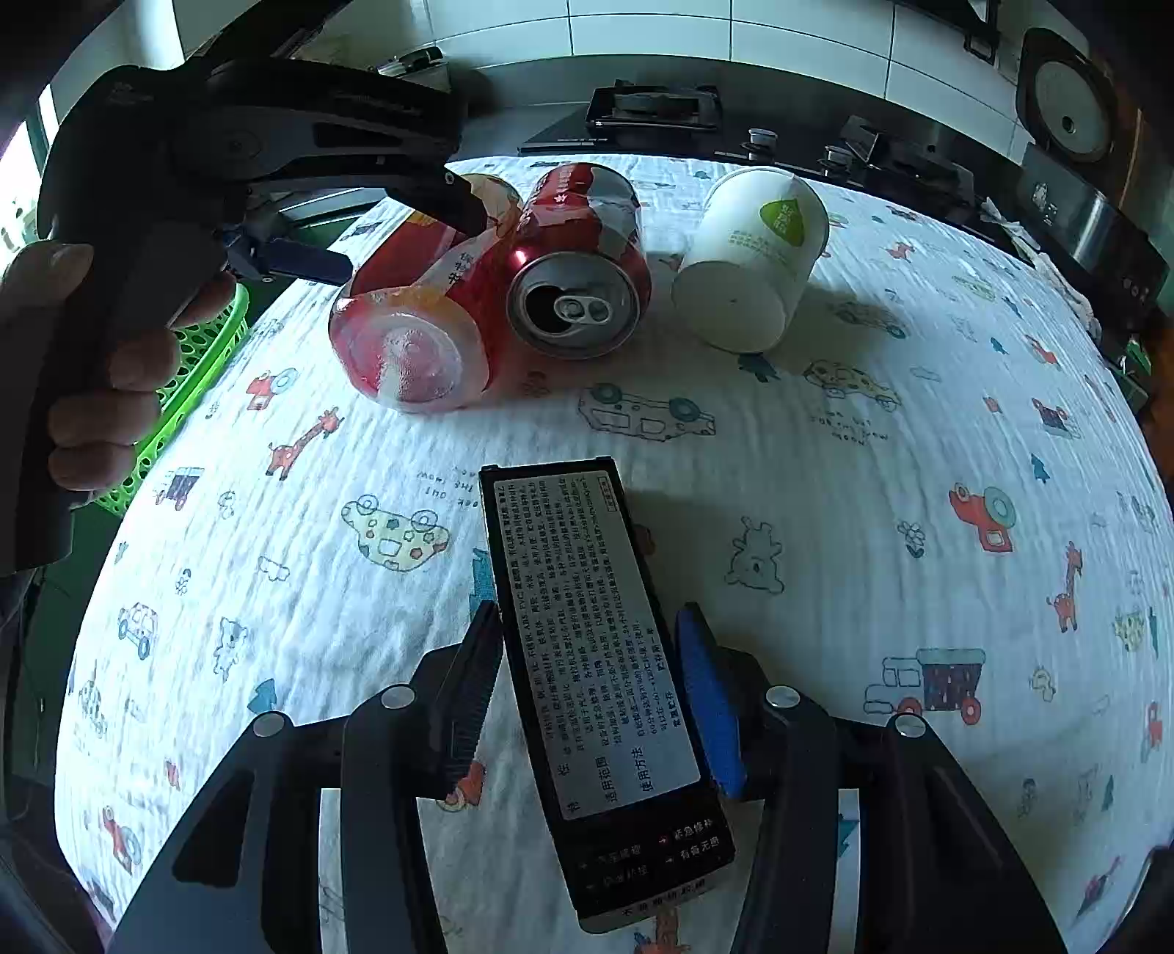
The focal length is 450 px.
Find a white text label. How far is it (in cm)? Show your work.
Position in the image: (595, 661)
Edges: (524, 654), (655, 619)
Span in pixels = √((655 - 524)² + (654 - 619)²) = 136 px
Actual span ≈ 3.3 cm
Distance from the camera = focal length × actual span / span in pixels = 450 × 3.3 / 136 = 10.9 cm
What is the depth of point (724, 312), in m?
0.176
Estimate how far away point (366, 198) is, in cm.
50.0
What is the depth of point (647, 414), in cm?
17.7
